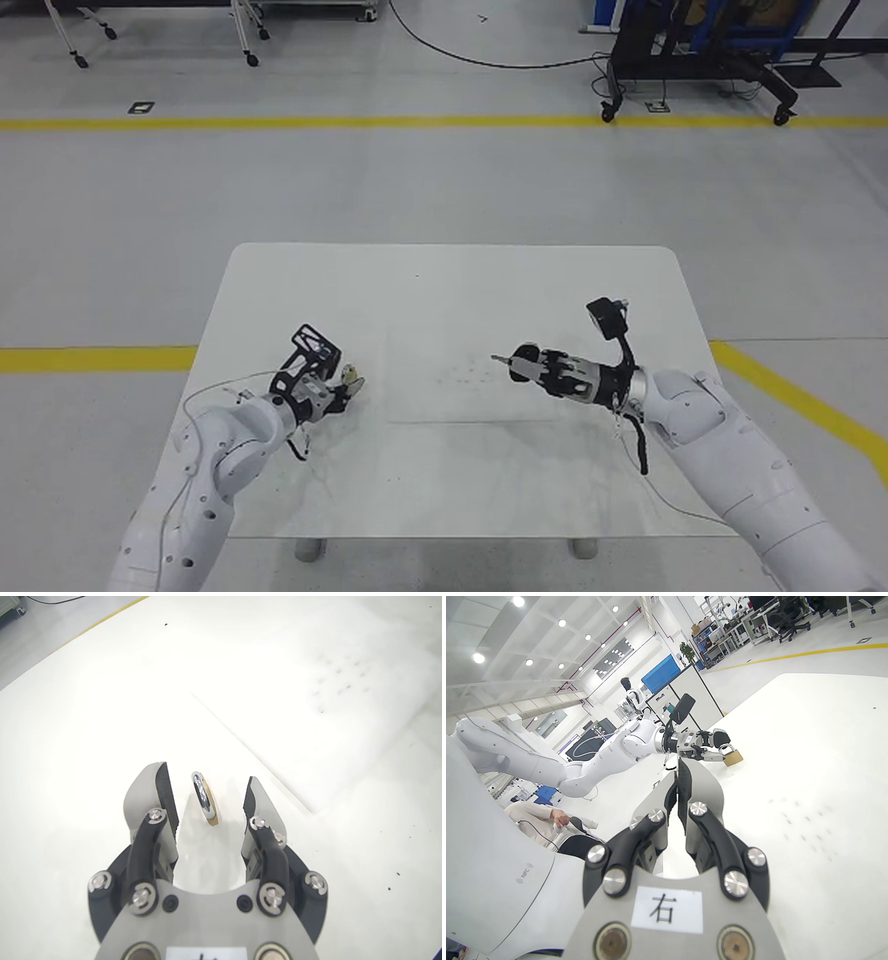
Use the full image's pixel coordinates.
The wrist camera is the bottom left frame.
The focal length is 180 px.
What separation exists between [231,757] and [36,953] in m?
0.284

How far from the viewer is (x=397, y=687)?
214 mm

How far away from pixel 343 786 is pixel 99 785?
25.7cm

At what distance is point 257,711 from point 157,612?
0.233 meters

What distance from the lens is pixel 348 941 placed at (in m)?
0.145

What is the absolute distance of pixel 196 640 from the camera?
23.7 centimetres

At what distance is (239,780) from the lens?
183mm

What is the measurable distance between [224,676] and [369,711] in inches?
6.91

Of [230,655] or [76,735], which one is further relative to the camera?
[230,655]

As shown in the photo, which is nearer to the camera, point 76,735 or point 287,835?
point 287,835

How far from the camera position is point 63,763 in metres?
0.189

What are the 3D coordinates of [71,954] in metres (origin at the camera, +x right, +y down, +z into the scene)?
(-0.142, 0.170, 0.139)

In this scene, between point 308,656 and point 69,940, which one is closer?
point 69,940

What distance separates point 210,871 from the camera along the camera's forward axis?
161 mm

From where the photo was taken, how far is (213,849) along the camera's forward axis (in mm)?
165

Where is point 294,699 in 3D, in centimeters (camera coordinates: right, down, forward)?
(8.6, -9.1, 20.8)

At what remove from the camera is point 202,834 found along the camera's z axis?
16.9cm
